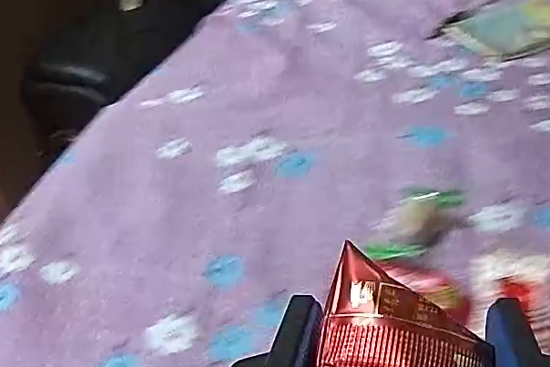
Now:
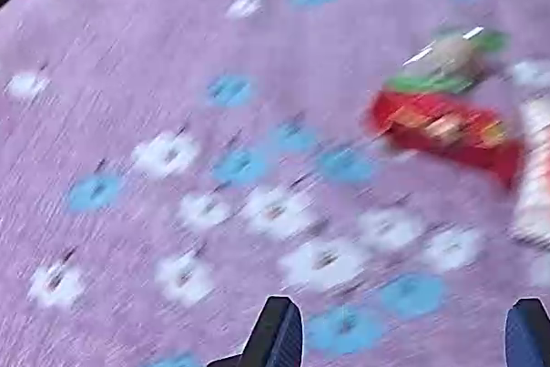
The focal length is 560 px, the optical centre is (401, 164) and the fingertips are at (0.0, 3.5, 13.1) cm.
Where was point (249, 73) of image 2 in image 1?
[240, 251]
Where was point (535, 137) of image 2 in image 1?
[485, 292]
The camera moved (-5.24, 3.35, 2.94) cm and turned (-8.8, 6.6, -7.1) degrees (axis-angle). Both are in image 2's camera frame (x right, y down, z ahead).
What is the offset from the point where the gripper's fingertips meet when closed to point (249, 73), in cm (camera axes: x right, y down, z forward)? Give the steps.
Match in image 1: (240, 251)
Lens distortion: small
Without the rotation = (240, 251) rotated by (8.8, -6.6, 7.1) degrees = (165, 141)
Disparity in x = 165 - 249 = -84 px
Pixels from centre = 165 - 401 = -236 px
Depth = (focal length * move right - pixels from centre * move ahead) / disparity = (560 * (-5.24) - (-236) * 2.94) / (-84) = (-2934.4 - (-693.84)) / (-84) = -2240.56 / (-84) = 26.7 cm
Right of the camera ~ -7.5 cm
Down from the camera ~ -4.5 cm
From the fingertips = (right, down, depth) - fingertips = (-7.5, -4.5, 26.7) - (0.0, 3.5, 13.1) = (-7.5, -8.0, 13.6) cm
Between the fingers? no
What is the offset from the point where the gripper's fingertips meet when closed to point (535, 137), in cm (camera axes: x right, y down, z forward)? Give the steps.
Match in image 1: (485, 292)
Lens distortion: small
Without the rotation = (485, 292) rotated by (8.8, -6.6, 7.1) degrees = (408, 208)
Disparity in x = 408 - 535 = -127 px
Pixels from centre = 408 - 401 = 7 px
Depth = (focal length * move right - pixels from centre * move ahead) / disparity = (560 * (-5.24) - 7 * 2.94) / (-127) = (-2934.4 - 20.58) / (-127) = -2954.98 / (-127) = 23.3 cm
Right of the camera ~ 5.7 cm
Down from the camera ~ -1.2 cm
From the fingertips = (right, down, depth) - fingertips = (5.7, -1.2, 23.3) - (0.0, 3.5, 13.1) = (5.7, -4.7, 10.2) cm
Between the fingers? no
